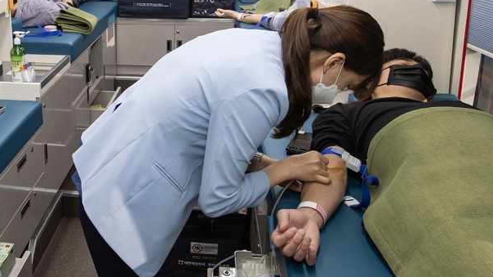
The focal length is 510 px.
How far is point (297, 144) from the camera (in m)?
2.252
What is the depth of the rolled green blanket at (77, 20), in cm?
401.2
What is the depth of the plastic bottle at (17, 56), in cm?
300.0
